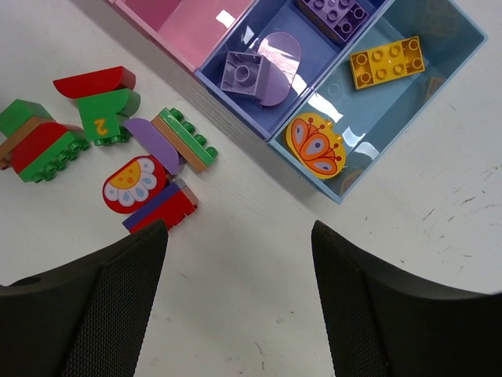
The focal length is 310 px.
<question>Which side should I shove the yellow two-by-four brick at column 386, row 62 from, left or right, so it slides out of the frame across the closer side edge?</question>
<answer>left</answer>
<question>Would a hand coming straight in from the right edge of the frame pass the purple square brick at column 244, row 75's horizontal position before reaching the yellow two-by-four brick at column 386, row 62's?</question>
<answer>no</answer>
